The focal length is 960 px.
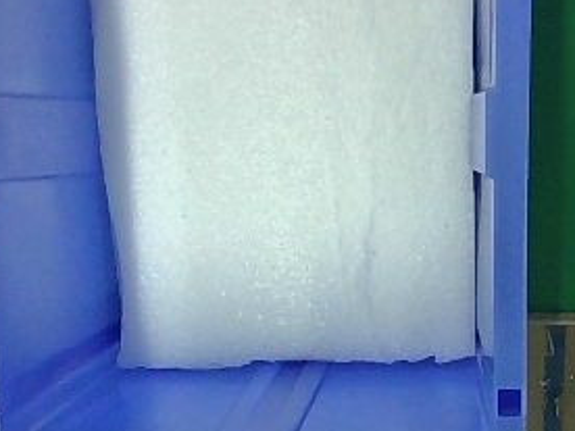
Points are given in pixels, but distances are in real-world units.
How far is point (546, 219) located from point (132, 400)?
185 mm

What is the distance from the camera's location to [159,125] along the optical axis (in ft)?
1.419

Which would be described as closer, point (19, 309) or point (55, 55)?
point (19, 309)

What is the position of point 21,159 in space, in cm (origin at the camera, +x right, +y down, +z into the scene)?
(-9.8, -2.0, 38.1)

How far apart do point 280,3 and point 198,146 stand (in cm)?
7.0

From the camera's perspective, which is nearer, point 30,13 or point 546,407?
point 30,13

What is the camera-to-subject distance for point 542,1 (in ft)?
1.226

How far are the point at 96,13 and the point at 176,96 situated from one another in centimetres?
4.7

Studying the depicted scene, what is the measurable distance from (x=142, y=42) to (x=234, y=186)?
0.234ft

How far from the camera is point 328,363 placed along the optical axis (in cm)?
43.6

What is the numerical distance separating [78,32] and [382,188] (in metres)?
0.144

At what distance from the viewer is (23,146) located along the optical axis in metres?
0.384

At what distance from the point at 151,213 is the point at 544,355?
19.8 centimetres

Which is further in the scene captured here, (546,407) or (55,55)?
(546,407)

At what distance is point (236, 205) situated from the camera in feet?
1.413

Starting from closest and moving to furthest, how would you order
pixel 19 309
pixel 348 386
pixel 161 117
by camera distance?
1. pixel 19 309
2. pixel 348 386
3. pixel 161 117

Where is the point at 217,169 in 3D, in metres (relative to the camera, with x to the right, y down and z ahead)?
(-0.030, -0.019, 0.431)

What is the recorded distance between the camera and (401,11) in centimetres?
41.3

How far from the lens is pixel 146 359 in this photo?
44.1 cm

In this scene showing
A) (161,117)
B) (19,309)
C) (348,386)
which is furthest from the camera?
(161,117)

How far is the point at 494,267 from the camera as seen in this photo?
32.9 centimetres

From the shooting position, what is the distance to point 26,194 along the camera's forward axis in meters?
0.383

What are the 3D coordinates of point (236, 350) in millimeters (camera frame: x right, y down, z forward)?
(-23, 61, 437)
